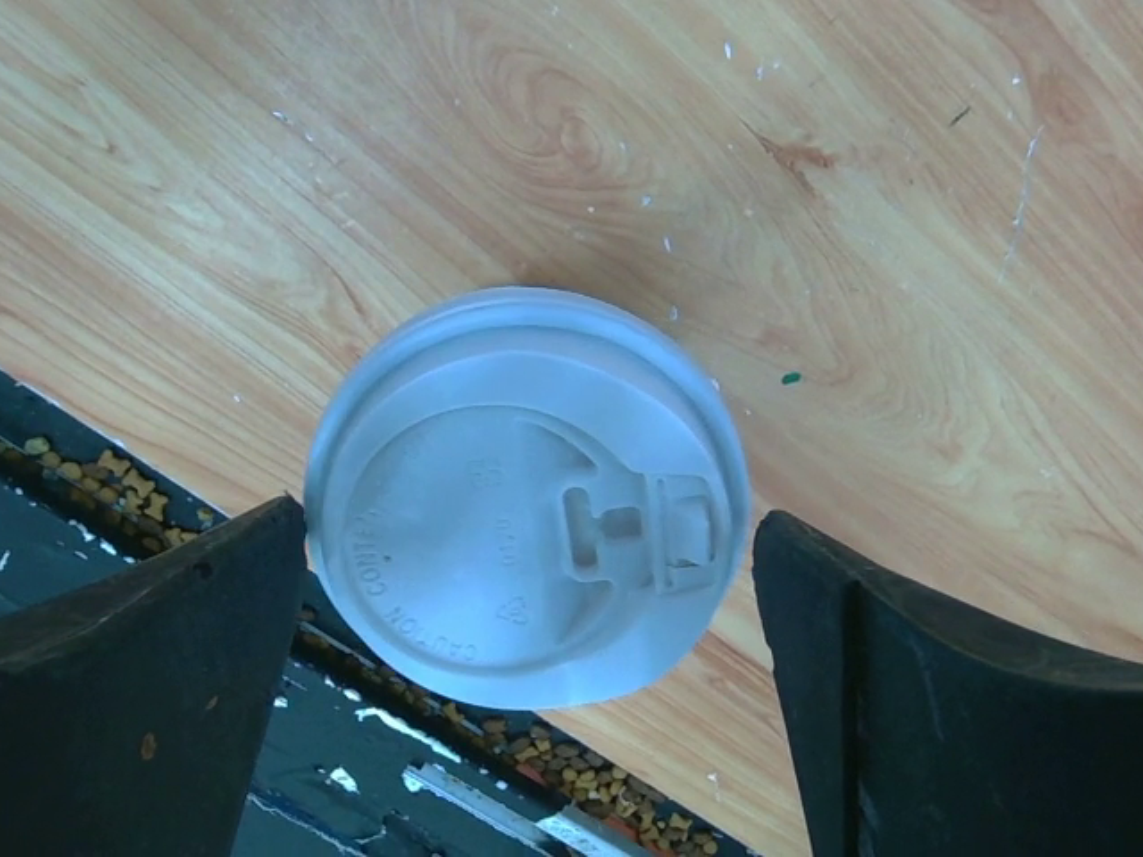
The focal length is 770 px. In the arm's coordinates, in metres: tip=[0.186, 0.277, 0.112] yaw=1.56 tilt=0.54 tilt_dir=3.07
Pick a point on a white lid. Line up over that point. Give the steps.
White lid: at (524, 491)
Going straight down, the gripper lands at: (527, 516)
Error right in the picture ≈ 0.000 m
Error up in the picture ≈ 0.008 m
Picture right, in the arm's axes = (cos(yaw), sin(yaw)) = (cos(1.56), sin(1.56)) = (0.011, 1.000)
Picture up, in the arm's axes = (-sin(yaw), cos(yaw)) = (-1.000, 0.011)
Move = error right × picture right + error up × picture up = 0.000 × (0.011, 1.000) + 0.008 × (-1.000, 0.011) = (-0.008, 0.000) m
Goal = tip + move = (0.186, 0.277) + (-0.008, 0.000) = (0.178, 0.277) m
Distance to move = √((-0.008)² + 0.000²) = 0.008 m
Lined up to begin with (within 0.02 m)? 0.008 < 0.02, so yes
